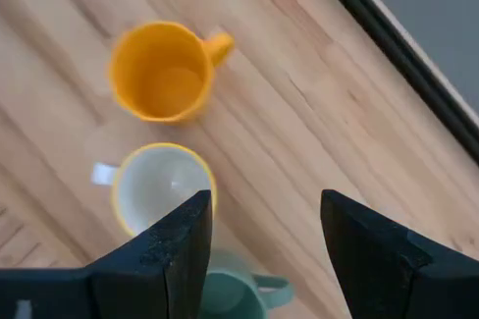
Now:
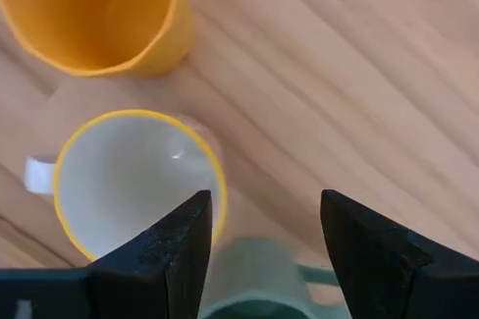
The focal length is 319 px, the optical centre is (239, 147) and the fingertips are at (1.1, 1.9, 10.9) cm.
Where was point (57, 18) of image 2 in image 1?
[132, 83]
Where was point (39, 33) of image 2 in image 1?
[124, 92]
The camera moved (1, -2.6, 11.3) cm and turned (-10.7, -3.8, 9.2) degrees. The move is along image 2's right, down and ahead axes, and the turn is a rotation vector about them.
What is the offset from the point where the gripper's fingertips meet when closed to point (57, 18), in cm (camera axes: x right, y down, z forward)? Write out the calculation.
In image 1: (132, 83)
Lens distortion: small
Without the rotation = (132, 83) rotated by (10.7, 3.8, -9.2) degrees = (136, 38)
Shift in x = 136 - 57 = 79 px
Pixels from centre = 136 - 239 = -103 px
Depth = (focal length * move right - pixels from centre * move ahead) / shift = (319 * 1 - (-103) * 11.3) / 79 = (319 - (-1163.9)) / 79 = 1482.9 / 79 = 18.8 cm
Right of the camera ≈ -10.9 cm
Down from the camera ≈ -7.7 cm
Offset = (right, down, depth) - fingertips = (-10.9, -7.7, 18.8) - (1.1, 1.9, 10.9) = (-12.0, -9.6, 7.9) cm
Between the fingers? no
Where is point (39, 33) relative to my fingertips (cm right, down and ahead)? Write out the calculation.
In image 1: (124, 92)
Lens distortion: small
Without the rotation = (124, 92) rotated by (10.7, 3.8, -9.2) degrees = (130, 48)
Shift in x = 130 - 39 = 91 px
Pixels from centre = 130 - 239 = -109 px
Depth = (focal length * move right - pixels from centre * move ahead) / shift = (319 * 1 - (-109) * 11.3) / 91 = (319 - (-1231.7)) / 91 = 1550.7 / 91 = 17.0 cm
Right of the camera = (x - centre x) * depth / focal length = (39 - 239) * 17.0 / 319 = -10.7 cm
Down from the camera = (y - centre y) * depth / focal length = (33 - 147) * 17.0 / 319 = -6.1 cm
Offset = (right, down, depth) - fingertips = (-10.7, -6.1, 17.0) - (1.1, 1.9, 10.9) = (-11.8, -8.0, 6.1) cm
Between the fingers? no
